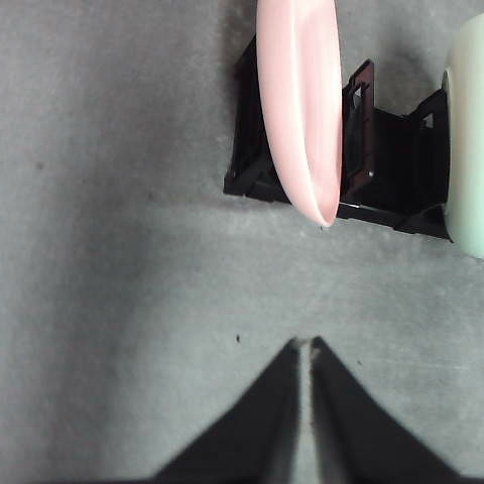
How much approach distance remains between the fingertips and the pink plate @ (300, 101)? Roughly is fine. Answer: 6 inches
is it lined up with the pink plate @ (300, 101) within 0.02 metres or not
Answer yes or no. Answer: no
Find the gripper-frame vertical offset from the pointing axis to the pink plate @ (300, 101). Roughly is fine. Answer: 2 inches up
